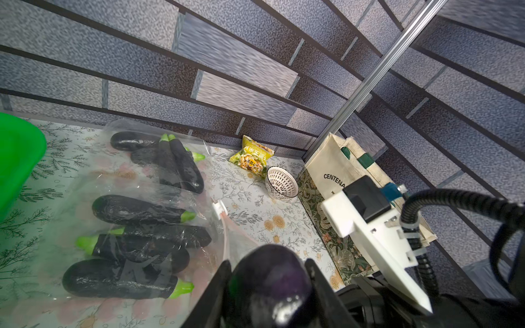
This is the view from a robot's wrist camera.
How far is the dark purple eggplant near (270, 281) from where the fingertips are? 26 mm, roughly.
